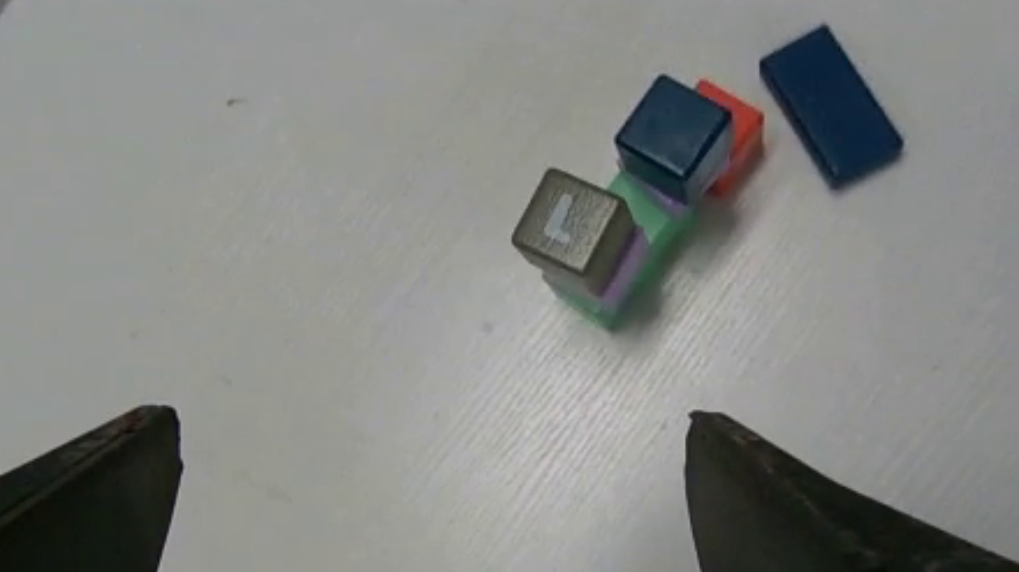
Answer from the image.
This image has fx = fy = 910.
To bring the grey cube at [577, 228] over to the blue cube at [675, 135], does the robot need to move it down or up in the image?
up

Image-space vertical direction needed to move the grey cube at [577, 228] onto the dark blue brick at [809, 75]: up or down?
up

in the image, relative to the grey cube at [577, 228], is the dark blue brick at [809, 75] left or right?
right

